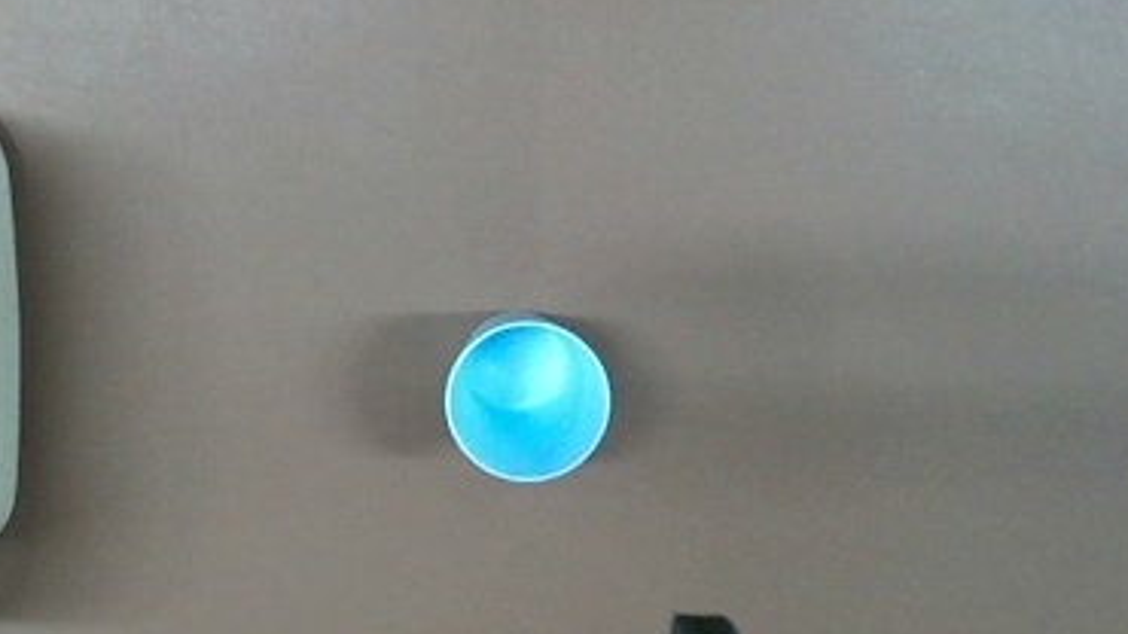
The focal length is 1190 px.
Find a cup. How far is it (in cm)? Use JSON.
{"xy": [525, 400], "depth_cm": 62.2}
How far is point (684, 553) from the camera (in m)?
0.65
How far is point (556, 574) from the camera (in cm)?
65.0
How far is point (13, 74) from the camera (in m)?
0.62
